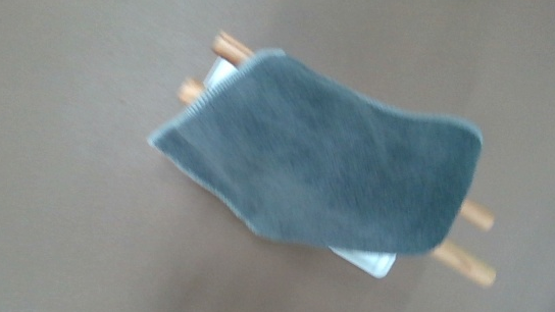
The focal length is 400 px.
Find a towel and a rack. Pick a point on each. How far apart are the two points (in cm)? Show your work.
Towel: at (322, 168), depth ≈ 24.6 cm
Rack: at (462, 256), depth ≈ 27.1 cm
Difference across the image ≈ 11.6 cm
Depth difference = 27.1 - 24.6 = 2.5 cm
Distance = sqrt(difference across the image^2 + depth difference^2) = sqrt(11.6^2 + 2.5^2) = 11.9 cm
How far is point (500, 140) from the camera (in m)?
0.40
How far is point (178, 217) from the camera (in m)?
0.36
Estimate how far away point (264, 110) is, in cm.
23.7
